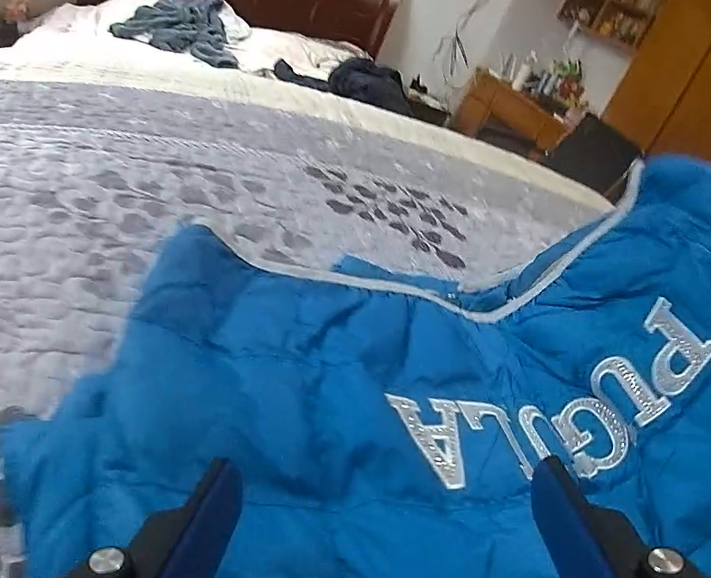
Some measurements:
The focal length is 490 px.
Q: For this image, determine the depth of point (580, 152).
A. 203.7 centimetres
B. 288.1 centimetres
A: A
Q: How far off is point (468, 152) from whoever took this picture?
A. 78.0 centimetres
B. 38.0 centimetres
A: A
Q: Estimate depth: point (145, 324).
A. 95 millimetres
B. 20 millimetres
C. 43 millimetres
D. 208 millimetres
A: D
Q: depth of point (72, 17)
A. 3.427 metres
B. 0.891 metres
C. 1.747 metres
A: C
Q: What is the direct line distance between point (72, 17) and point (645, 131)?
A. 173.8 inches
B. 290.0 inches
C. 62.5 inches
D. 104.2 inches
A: D
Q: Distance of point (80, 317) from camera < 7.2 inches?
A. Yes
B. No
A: B
